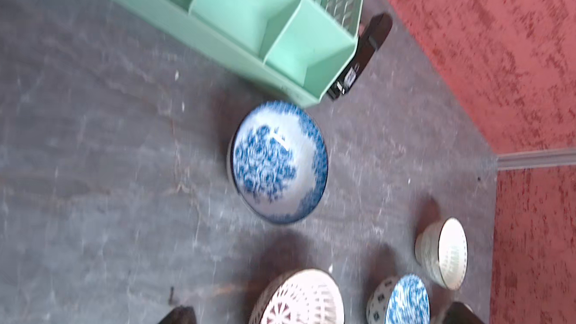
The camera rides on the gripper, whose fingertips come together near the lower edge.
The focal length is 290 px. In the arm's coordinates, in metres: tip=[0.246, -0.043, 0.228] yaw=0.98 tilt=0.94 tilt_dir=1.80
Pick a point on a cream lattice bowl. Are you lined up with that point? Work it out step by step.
Cream lattice bowl: at (297, 322)
Where the gripper would land if lowered vertically: (146, 247)
Gap right in the picture ~ 0.156 m
Gap up in the picture ~ -0.088 m
Picture right, in the arm's axes = (cos(yaw), sin(yaw)) = (cos(0.98), sin(0.98)) = (0.557, 0.830)
Picture up, in the arm's axes = (-sin(yaw), cos(yaw)) = (-0.830, 0.557)
Move = gap right * picture right + gap up * picture up = 0.156 * (0.557, 0.830) + (-0.088) * (-0.830, 0.557) = (0.160, 0.080) m
New position = tip + move = (0.246, -0.043) + (0.160, 0.080) = (0.406, 0.037) m
Distance to move = sqrt(0.160**2 + 0.080**2) = 0.179 m
Lined up (within 0.02 m)? 0.179 >= 0.02, so no
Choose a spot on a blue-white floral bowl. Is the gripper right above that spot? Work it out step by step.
Blue-white floral bowl: at (276, 157)
Where the gripper would land if lowered vertically: (146, 247)
Gap right in the picture ~ 0.125 m
Gap up in the picture ~ 0.085 m
Picture right, in the arm's axes = (cos(yaw), sin(yaw)) = (cos(0.98), sin(0.98)) = (0.557, 0.830)
Picture up, in the arm's axes = (-sin(yaw), cos(yaw)) = (-0.830, 0.557)
Move = gap right * picture right + gap up * picture up = 0.125 * (0.557, 0.830) + 0.085 * (-0.830, 0.557) = (-0.001, 0.151) m
New position = tip + move = (0.246, -0.043) + (-0.001, 0.151) = (0.245, 0.108) m
Distance to move = sqrt((-0.001)**2 + 0.151**2) = 0.151 m
Lined up (within 0.02 m)? 0.151 >= 0.02, so no
